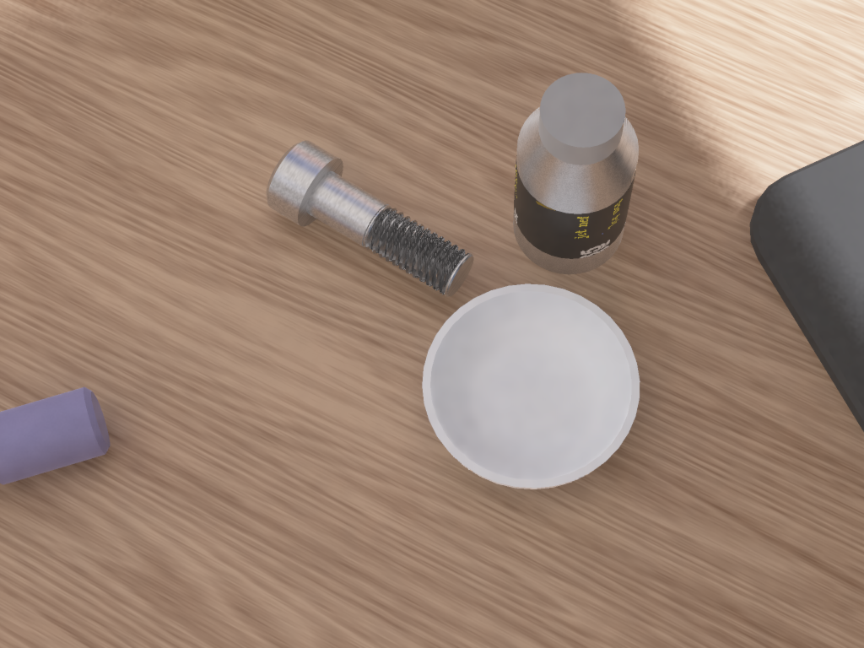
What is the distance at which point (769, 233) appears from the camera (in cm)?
63.1

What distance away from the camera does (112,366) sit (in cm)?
62.6

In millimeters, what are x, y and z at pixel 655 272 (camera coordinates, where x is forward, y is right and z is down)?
(636, 89, -20)

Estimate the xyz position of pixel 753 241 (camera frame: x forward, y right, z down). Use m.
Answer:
(0.635, 0.127, -0.033)

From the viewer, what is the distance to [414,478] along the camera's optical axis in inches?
23.86

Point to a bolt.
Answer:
(362, 217)

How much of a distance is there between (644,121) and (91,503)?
0.271 metres

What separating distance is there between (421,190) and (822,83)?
0.570 feet

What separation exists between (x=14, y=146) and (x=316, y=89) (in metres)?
0.128

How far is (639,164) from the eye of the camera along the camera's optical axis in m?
0.655

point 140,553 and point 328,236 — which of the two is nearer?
point 140,553

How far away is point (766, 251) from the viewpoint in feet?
2.060

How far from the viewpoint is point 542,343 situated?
62.1cm

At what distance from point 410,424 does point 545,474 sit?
57 mm

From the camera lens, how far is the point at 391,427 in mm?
614

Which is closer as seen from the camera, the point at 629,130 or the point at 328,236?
the point at 629,130

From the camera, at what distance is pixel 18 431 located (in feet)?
1.925

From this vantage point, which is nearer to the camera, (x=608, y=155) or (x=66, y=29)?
(x=608, y=155)
